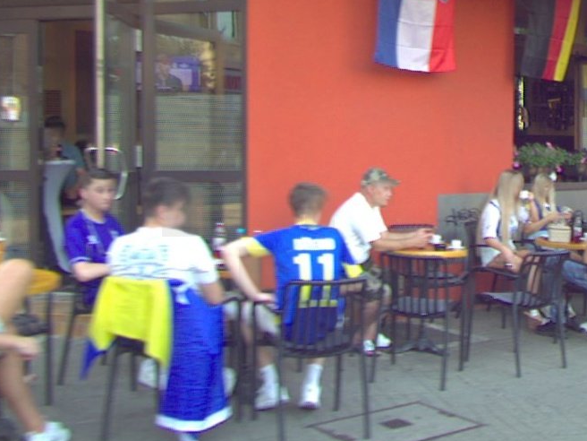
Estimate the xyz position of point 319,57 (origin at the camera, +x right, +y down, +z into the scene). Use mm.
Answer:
(224, -1275, 7250)

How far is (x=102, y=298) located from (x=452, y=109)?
4.20 m

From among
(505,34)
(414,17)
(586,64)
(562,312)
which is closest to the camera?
(562,312)

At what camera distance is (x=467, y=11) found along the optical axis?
7805mm

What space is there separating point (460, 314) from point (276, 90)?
7.49ft

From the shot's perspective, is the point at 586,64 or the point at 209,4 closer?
the point at 209,4

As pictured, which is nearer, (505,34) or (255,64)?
(255,64)

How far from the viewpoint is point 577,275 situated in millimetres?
6620

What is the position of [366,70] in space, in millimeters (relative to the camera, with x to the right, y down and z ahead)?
(608, -1198, 7332)

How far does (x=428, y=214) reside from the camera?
302 inches

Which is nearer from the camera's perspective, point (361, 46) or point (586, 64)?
point (361, 46)

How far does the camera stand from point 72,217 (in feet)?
18.6

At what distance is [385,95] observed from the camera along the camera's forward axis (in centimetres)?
741

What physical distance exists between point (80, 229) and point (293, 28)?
2541 mm

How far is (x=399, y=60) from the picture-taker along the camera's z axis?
282 inches

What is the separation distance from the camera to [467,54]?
25.7 feet

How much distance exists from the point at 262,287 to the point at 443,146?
3512 millimetres

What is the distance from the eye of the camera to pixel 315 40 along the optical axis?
722 cm

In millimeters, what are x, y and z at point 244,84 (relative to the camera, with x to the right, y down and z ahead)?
(-372, -1044, 7201)

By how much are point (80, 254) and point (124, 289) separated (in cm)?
105

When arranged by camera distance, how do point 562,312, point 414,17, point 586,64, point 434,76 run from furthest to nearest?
point 586,64 → point 434,76 → point 414,17 → point 562,312

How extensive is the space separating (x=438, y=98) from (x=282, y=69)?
56.0 inches

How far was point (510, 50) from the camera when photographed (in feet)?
26.7
